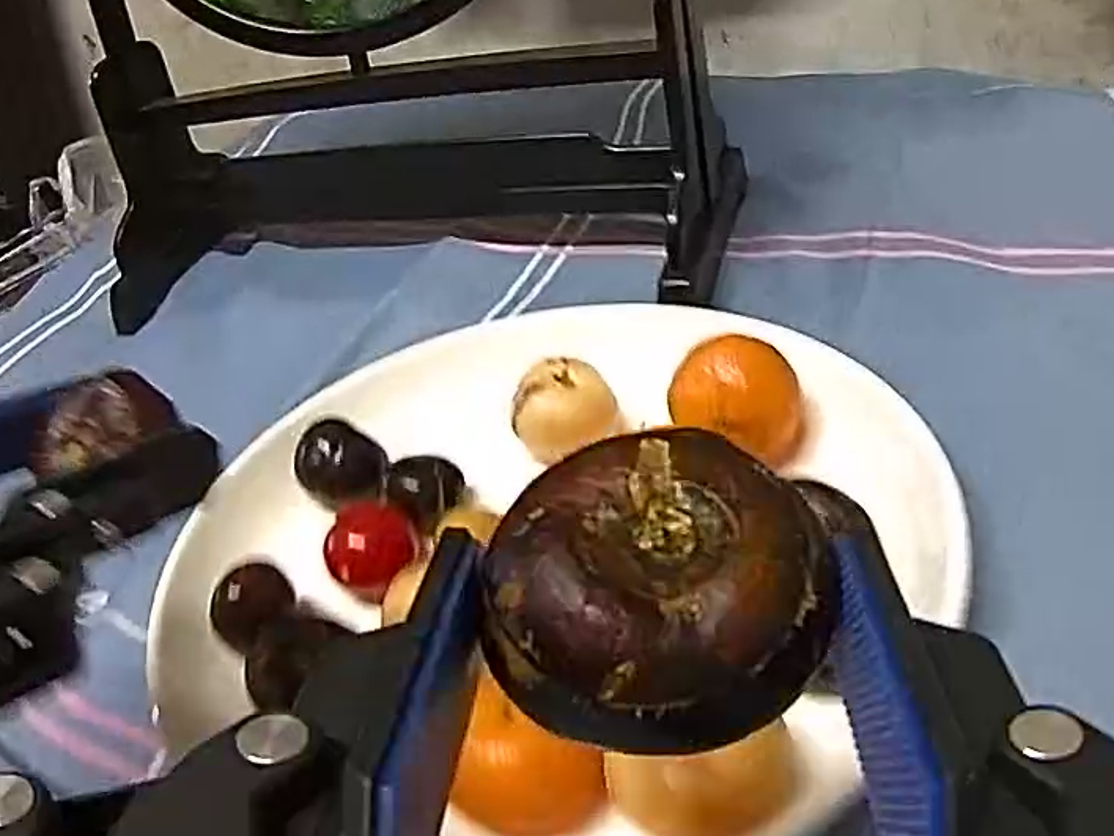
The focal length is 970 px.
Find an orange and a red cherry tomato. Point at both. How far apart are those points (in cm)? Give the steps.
Orange: at (734, 383), depth ~ 31.4 cm
Red cherry tomato: at (365, 540), depth ~ 29.3 cm
Gap across the image ~ 12.8 cm
Depth gap = 31.4 - 29.3 = 2.1 cm
Distance = sqrt(gap across the image**2 + depth gap**2) = sqrt(12.8**2 + 2.1**2) = 13.0 cm
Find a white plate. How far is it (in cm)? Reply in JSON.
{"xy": [444, 391], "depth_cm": 37.4}
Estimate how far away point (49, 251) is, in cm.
121.4
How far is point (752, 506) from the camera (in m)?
0.11
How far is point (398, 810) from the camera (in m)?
0.07
